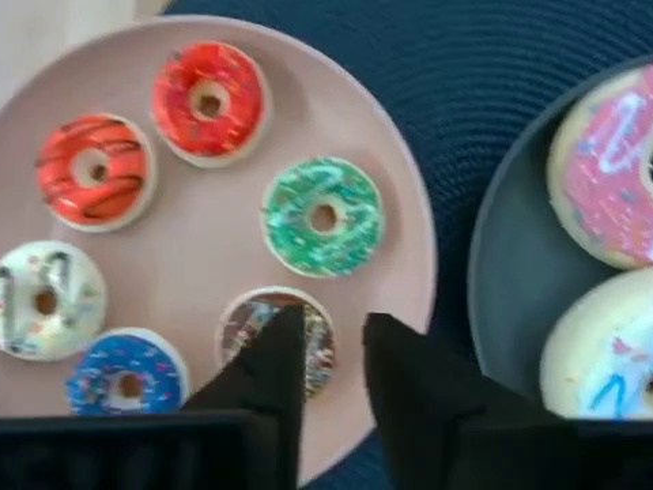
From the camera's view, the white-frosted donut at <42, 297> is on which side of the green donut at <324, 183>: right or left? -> Left.
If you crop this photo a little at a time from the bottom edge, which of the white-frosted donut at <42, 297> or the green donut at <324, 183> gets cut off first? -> The white-frosted donut.
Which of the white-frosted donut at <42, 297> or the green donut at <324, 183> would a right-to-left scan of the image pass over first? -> The green donut.
